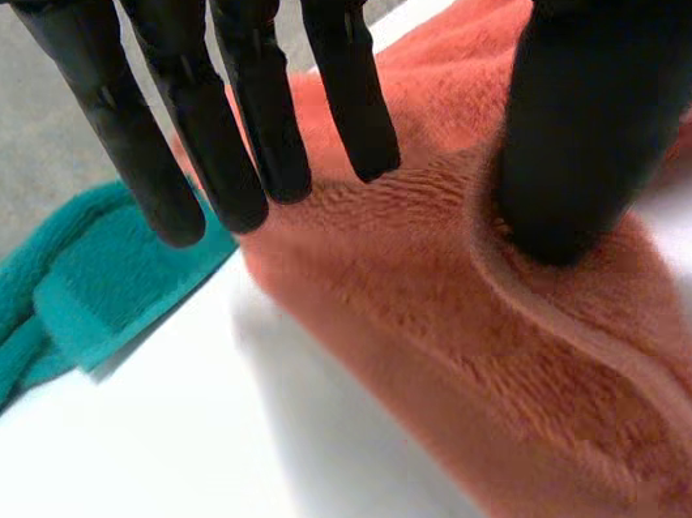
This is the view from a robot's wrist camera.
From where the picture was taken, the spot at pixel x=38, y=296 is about 0.243m away.
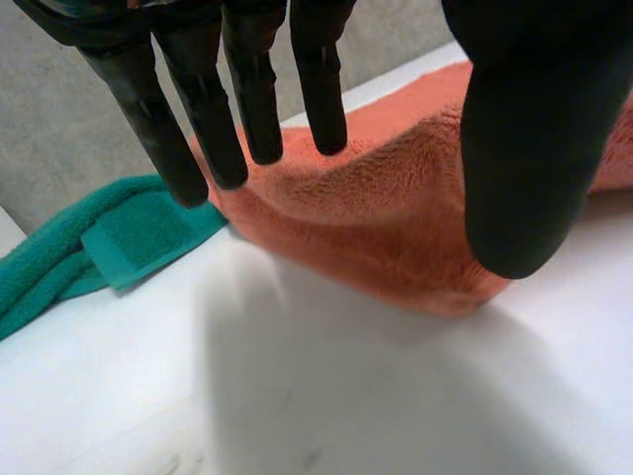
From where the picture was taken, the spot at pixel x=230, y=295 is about 0.208m away.
